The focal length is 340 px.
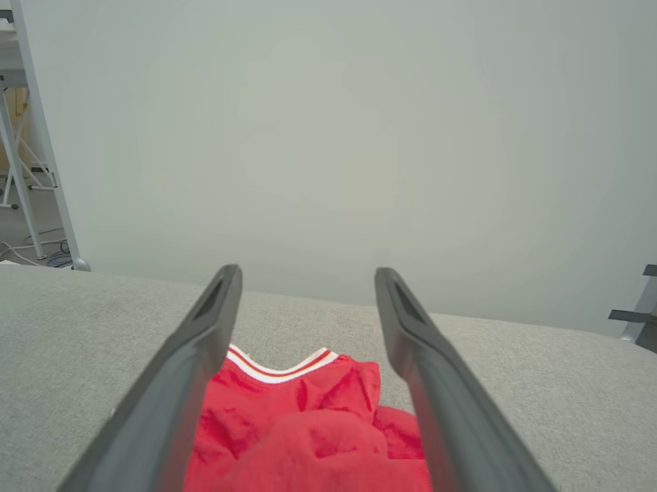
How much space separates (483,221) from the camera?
1.969ft

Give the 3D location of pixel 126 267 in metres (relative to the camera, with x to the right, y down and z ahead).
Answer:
(-0.485, 0.052, 0.760)

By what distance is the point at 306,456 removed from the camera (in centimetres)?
15.3

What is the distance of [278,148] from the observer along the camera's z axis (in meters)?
0.597

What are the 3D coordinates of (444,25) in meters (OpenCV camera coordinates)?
(0.167, -0.320, 0.494)

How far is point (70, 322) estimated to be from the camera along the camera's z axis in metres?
0.352

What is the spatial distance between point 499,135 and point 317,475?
0.553 m

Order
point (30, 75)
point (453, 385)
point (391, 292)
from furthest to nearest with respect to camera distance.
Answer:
point (30, 75) > point (391, 292) > point (453, 385)

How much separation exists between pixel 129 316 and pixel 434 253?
0.506m

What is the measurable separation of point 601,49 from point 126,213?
87.9cm

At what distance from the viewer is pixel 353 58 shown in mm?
525

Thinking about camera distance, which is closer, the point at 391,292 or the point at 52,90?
the point at 391,292

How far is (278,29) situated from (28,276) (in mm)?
551

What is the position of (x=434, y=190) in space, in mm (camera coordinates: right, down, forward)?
(179, -94, 591)

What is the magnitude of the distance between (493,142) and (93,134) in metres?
0.751

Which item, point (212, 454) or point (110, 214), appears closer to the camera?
point (212, 454)

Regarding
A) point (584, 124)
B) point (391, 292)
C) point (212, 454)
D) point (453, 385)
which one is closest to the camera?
point (453, 385)

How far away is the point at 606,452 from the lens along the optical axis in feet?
0.893

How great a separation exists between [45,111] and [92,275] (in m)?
0.425

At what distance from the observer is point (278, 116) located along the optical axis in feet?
1.887

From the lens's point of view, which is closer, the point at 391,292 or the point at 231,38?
the point at 391,292

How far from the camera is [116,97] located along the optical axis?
0.599 meters

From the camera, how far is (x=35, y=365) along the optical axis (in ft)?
0.946
